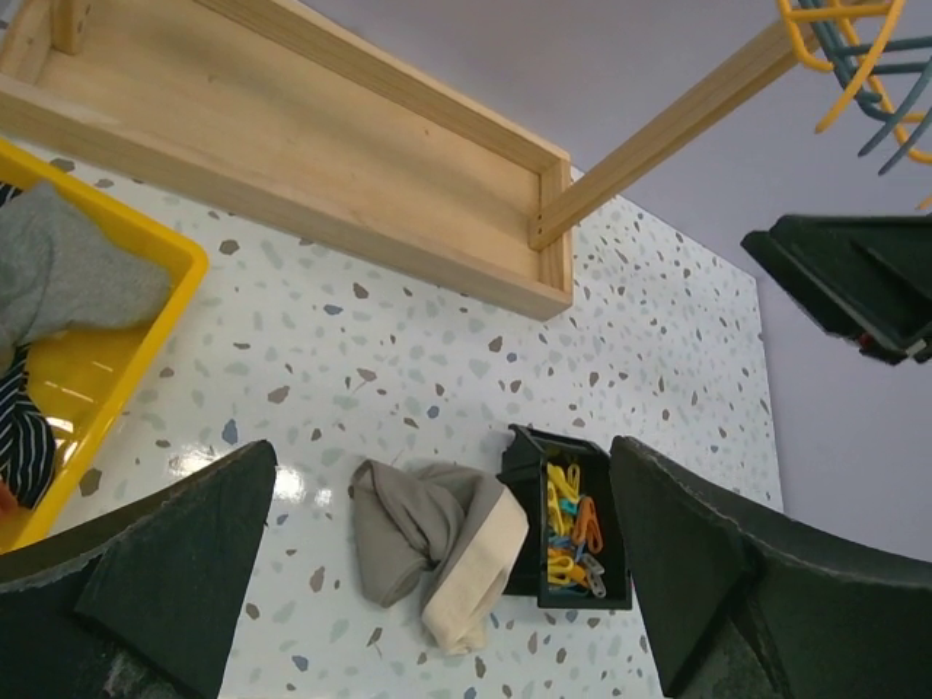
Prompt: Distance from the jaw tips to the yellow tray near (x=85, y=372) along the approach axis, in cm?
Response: 19.4cm

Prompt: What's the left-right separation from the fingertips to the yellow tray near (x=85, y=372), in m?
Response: 0.285m to the left

